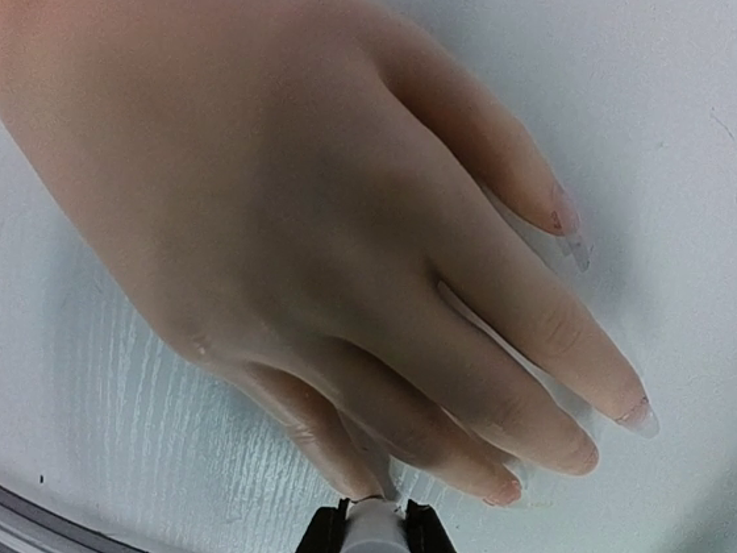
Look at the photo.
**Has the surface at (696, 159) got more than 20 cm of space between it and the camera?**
No.

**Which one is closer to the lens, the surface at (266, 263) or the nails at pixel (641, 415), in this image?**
I'd say the surface at (266, 263).

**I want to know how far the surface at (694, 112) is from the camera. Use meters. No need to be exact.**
About 0.11 m.

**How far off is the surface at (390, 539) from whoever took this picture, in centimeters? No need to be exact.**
I'd say 7 cm.

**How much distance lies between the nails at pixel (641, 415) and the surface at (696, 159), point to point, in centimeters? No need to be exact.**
Looks like 8 cm.

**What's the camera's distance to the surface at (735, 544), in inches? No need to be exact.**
The depth is 6 in.

